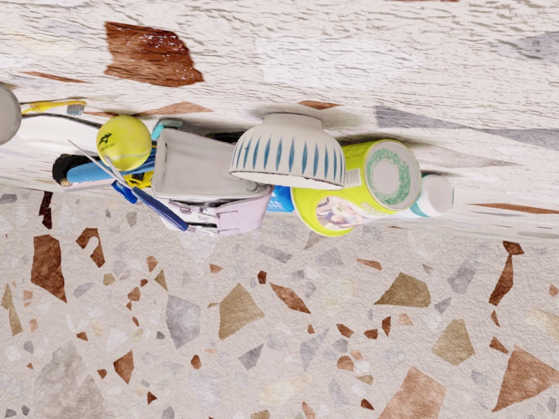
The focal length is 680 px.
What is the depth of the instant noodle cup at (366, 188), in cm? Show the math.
Edge pixels: (295, 210), (417, 160)
Actual size parallel to the image plane ~ 15.1 cm
Apparent size = sqrt((417 - 295)**2 + (210 - 160)**2) = 132 px
Distance = focal length * actual size / apparent size = 680 * 15.1 / 132 = 77.8 cm
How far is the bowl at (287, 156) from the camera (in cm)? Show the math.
Edge pixels: (233, 150), (345, 163)
Actual size parallel to the image plane ~ 11.4 cm
Apparent size = sqrt((345 - 233)**2 + (163 - 150)**2) = 113 px
Distance = focal length * actual size / apparent size = 680 * 11.4 / 113 = 68.6 cm
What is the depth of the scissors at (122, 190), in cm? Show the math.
Edge pixels: (79, 146), (182, 230)
Actual size parallel to the image plane ~ 15.3 cm
Apparent size = sqrt((182 - 79)**2 + (230 - 146)**2) = 133 px
Distance = focal length * actual size / apparent size = 680 * 15.3 / 133 = 78.2 cm
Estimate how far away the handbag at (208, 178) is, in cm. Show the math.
Edge pixels: (154, 171), (268, 202)
Actual size parallel to the image plane ~ 15.0 cm
Apparent size = sqrt((268 - 154)**2 + (202 - 171)**2) = 118 px
Distance = focal length * actual size / apparent size = 680 * 15.0 / 118 = 86.4 cm
